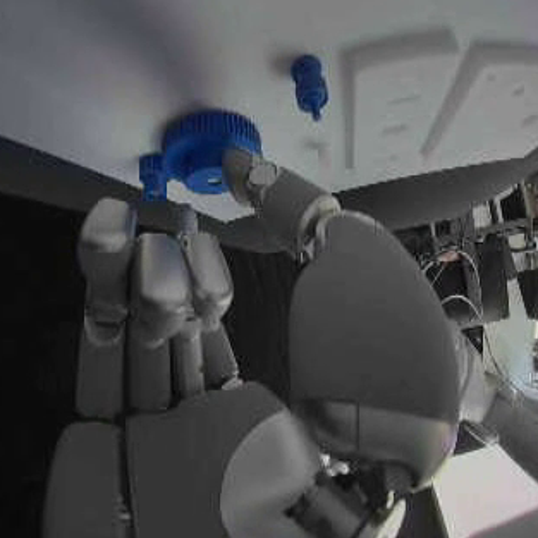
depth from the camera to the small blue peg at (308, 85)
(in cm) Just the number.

8.3

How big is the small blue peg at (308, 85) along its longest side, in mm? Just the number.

24

